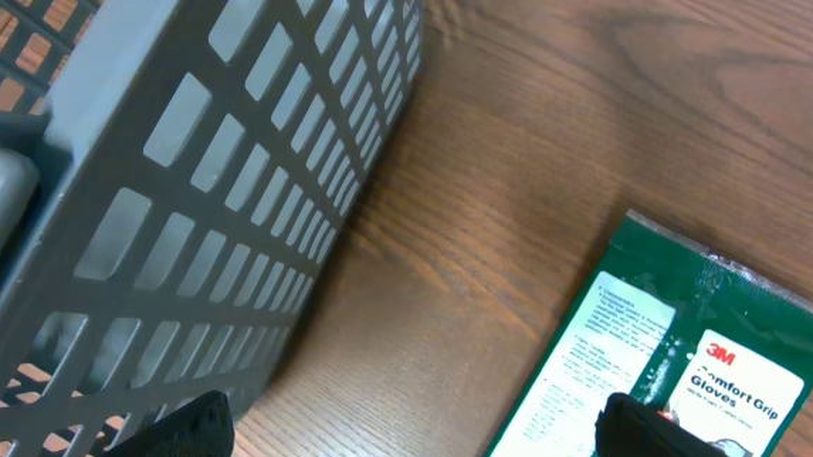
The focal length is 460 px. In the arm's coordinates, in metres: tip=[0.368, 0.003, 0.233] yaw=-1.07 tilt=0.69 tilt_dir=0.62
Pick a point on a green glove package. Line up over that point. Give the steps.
Green glove package: pixel (686, 334)
Going straight down, the gripper lands at: (441, 381)
Gap right in the image ≈ 0.151 m
Gap up in the image ≈ 0.030 m
Image right, in the arm's axes = (cos(yaw), sin(yaw)) = (cos(-1.07), sin(-1.07)) = (0.480, -0.877)
Image up, in the arm's axes = (-sin(yaw), cos(yaw)) = (0.877, 0.480)
Move = gap right * image right + gap up * image up = 0.151 * (0.480, -0.877) + 0.030 * (0.877, 0.480) = (0.099, -0.118) m
Target = tip + move = (0.368, 0.003) + (0.099, -0.118) = (0.467, -0.115) m
Distance to move = sqrt(0.099^2 + (-0.118)^2) = 0.154 m
Lined up before moving (within 0.02 m)? 0.154 >= 0.02, so no
